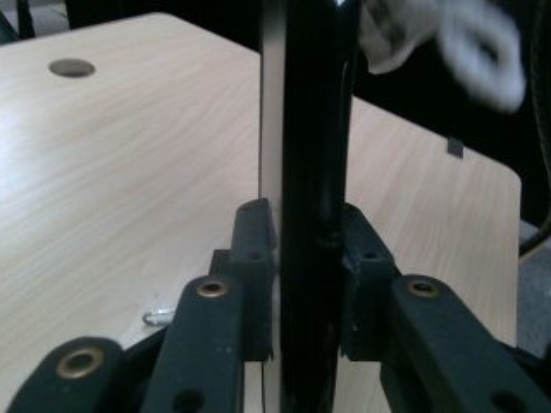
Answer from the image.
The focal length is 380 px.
> How far does the camera sit from the point at (300, 341)?
0.083 m.
> Figure out whether the point at (205, 224) or the point at (130, 54) is nearer the camera.
The point at (205, 224).
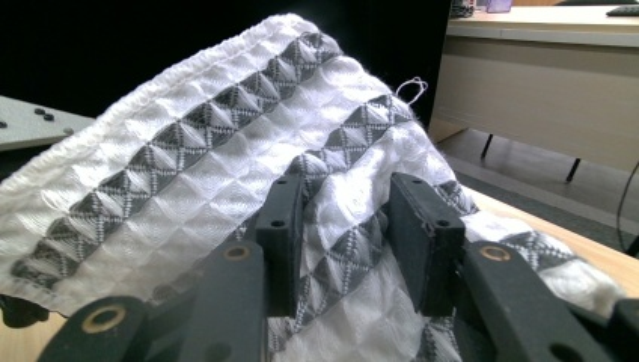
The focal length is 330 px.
> How far does the camera sit from the point at (618, 210)?
1.246 m.
> Figure out whether the point at (540, 163) or the point at (556, 91) is nearer the camera.
The point at (556, 91).
